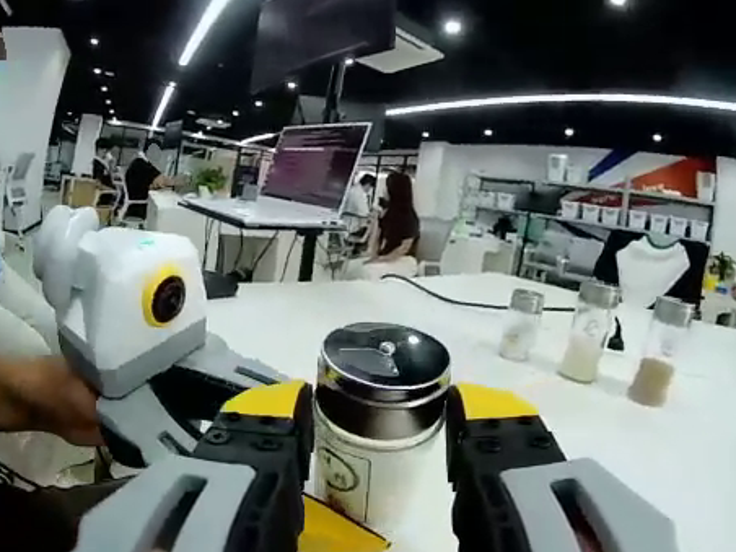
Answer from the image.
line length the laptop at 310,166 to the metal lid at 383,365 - 0.79 metres
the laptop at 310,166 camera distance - 0.82 metres
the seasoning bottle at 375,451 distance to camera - 0.10 metres
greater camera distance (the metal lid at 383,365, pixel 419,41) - Pixel 419,41
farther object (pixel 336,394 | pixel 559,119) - Pixel 559,119
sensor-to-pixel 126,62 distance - 3.64 metres
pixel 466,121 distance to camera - 5.22 metres
